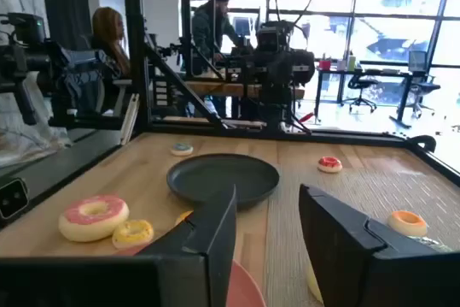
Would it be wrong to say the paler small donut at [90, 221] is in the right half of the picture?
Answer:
Yes
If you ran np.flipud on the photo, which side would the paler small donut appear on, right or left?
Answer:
Left
